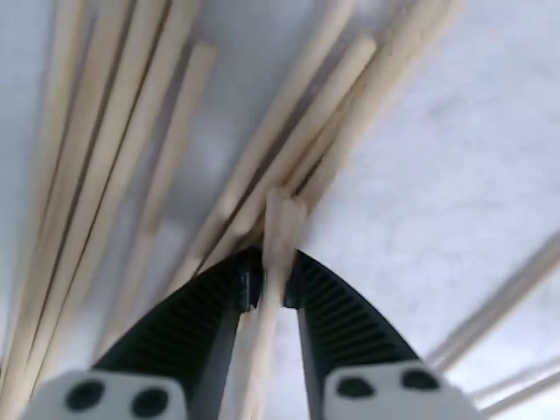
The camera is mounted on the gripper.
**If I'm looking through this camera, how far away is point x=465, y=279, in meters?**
0.131 meters

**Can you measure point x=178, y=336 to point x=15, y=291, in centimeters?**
8.5 centimeters

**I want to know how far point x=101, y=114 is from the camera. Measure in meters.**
0.111 meters

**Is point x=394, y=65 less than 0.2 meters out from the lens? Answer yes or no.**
Yes

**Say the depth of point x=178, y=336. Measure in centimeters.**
9.2 centimeters

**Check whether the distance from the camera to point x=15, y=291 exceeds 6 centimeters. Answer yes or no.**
Yes

